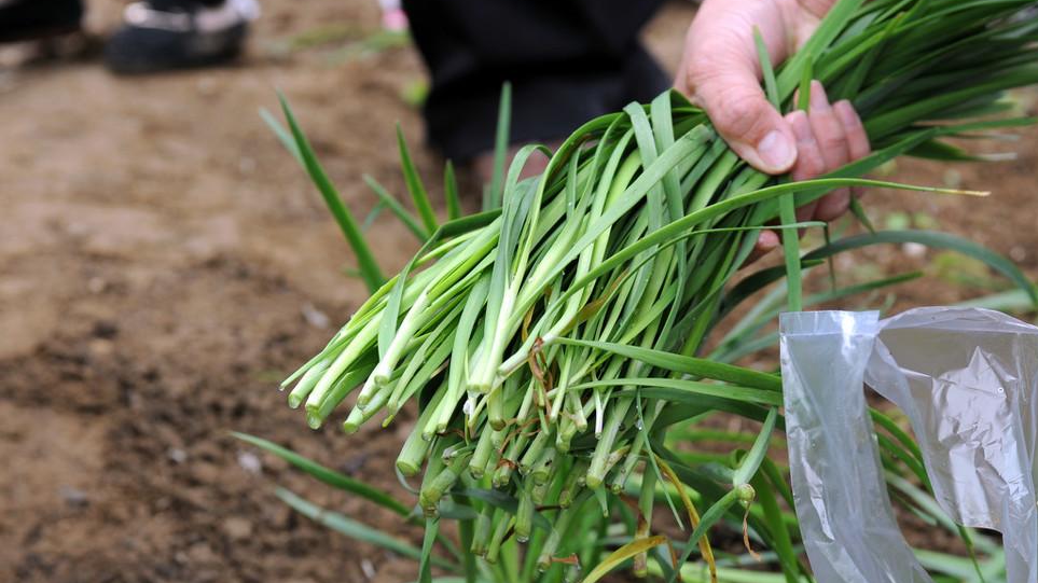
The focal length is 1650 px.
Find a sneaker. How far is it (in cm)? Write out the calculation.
Position in the image: (181, 35)
Endpoints: (105, 54), (259, 15)
Apparent size = √((259 − 105)² + (54 − 15)²) = 159 px
True size ≈ 20.2 cm
Distance = focal length × true size / apparent size = 1650 × 20.2 / 159 = 209.6 cm
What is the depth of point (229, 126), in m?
1.930
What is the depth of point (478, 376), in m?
0.883
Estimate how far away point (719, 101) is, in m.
1.064
